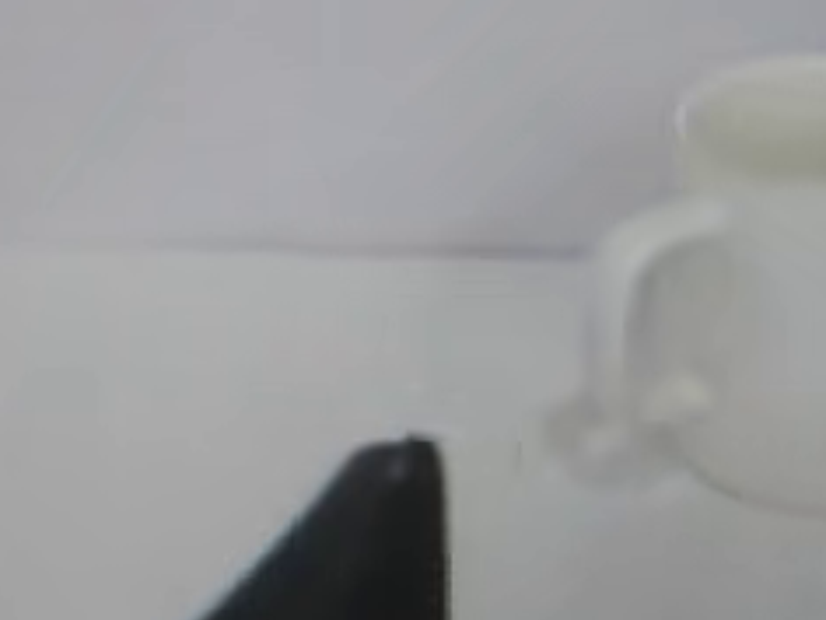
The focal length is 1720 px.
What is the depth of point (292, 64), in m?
0.53
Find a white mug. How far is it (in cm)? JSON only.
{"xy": [799, 320], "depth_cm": 41.1}
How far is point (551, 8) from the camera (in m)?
0.52
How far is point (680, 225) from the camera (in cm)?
41.0
